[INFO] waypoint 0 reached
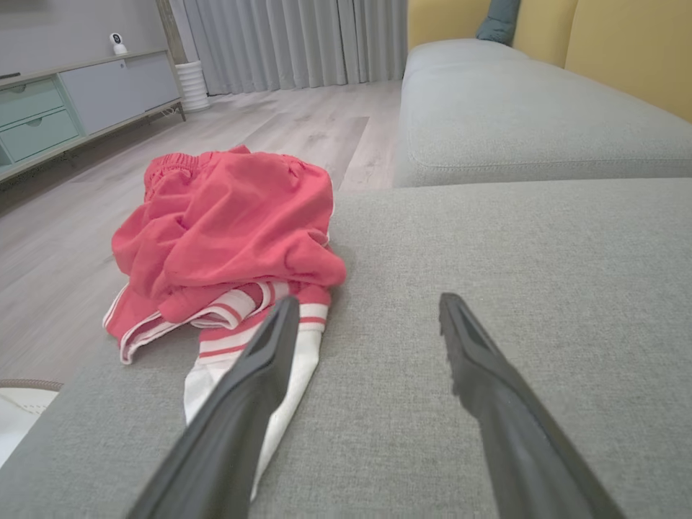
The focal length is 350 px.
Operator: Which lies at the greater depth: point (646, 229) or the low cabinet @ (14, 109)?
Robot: The low cabinet @ (14, 109)
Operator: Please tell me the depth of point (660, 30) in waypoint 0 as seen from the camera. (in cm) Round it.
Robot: 76 cm
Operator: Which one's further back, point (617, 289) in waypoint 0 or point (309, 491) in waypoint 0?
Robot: Point (617, 289) in waypoint 0
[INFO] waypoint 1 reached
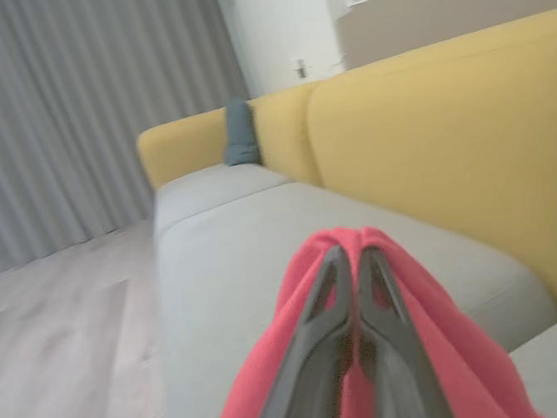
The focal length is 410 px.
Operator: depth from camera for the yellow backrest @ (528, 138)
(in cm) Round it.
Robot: 54 cm
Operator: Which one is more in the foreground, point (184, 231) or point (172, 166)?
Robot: Point (184, 231)
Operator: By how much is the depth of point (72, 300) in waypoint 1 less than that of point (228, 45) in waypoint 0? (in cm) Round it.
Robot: 131 cm
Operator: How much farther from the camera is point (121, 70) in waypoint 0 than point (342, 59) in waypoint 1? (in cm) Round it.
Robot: 50 cm
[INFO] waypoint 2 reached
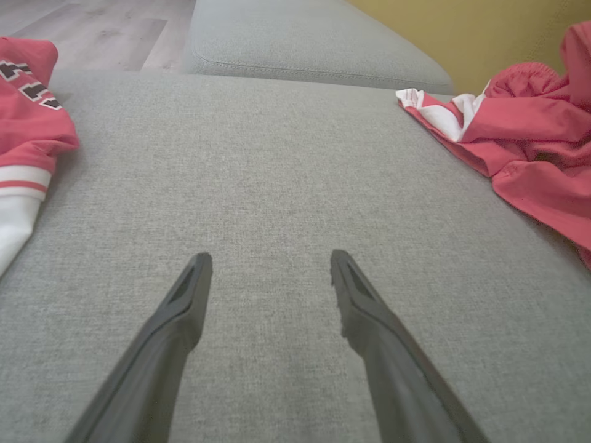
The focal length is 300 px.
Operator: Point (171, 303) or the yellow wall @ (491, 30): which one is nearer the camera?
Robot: Point (171, 303)
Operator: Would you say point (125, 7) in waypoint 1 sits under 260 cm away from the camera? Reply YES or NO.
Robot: NO
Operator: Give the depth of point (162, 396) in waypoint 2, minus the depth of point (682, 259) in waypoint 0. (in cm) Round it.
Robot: -17 cm
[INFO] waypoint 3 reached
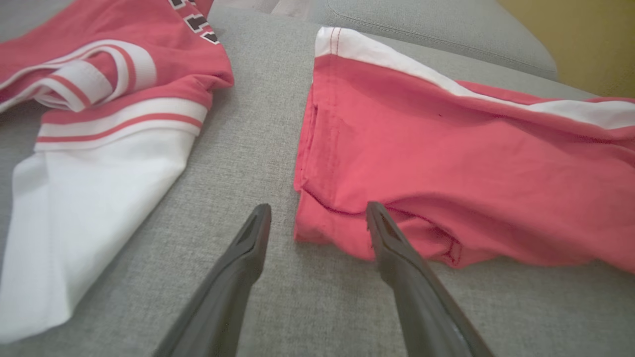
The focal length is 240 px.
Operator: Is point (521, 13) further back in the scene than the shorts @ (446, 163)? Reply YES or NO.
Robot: YES
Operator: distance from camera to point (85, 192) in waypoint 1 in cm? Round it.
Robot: 342 cm
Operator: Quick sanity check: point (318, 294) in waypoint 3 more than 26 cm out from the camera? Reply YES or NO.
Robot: NO
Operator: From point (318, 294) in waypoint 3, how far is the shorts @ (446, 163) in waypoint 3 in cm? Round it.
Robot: 10 cm
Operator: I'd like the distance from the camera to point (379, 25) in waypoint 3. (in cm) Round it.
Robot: 45 cm
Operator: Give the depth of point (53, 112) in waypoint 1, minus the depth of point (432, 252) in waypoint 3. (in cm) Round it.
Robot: 315 cm
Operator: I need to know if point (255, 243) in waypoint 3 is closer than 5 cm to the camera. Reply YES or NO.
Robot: NO
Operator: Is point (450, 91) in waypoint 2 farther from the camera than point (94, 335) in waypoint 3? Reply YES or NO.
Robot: YES
